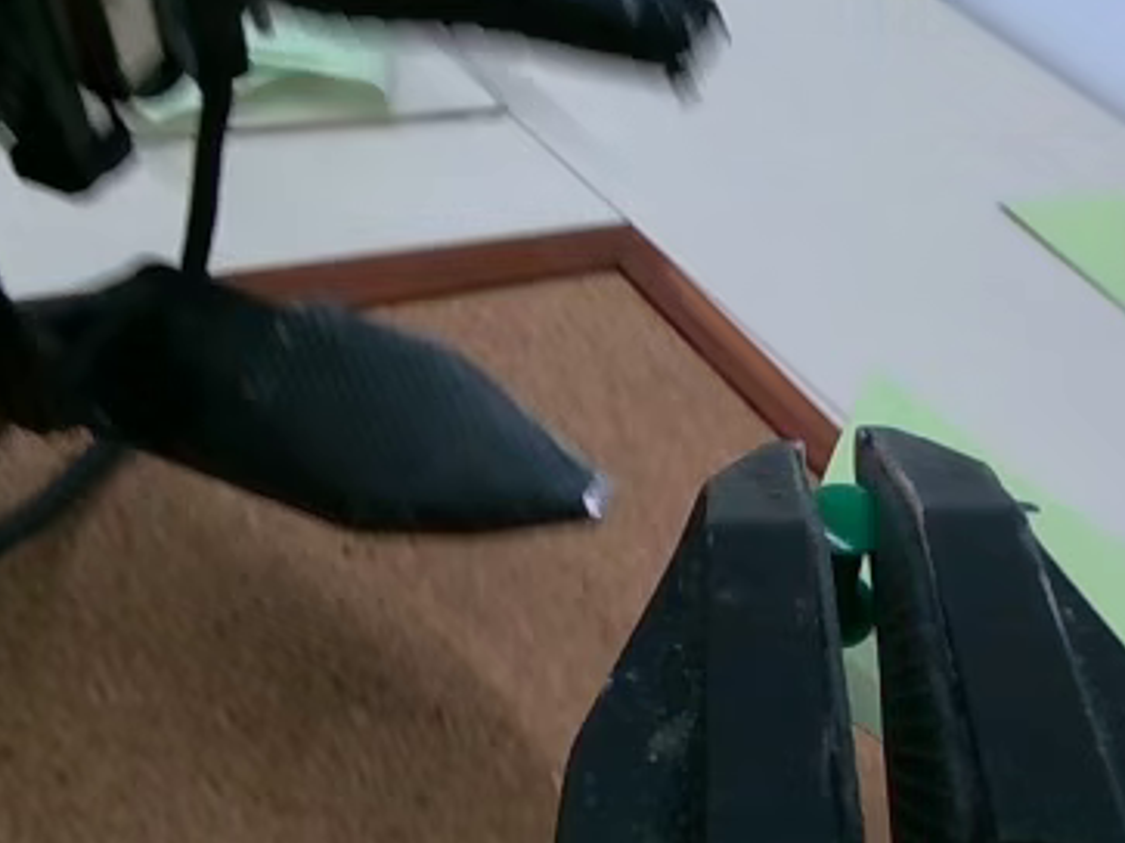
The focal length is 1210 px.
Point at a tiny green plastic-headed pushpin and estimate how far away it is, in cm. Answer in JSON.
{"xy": [860, 543], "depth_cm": 9.1}
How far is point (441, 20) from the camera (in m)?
0.107
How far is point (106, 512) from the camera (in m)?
0.216
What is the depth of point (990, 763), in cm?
6.2
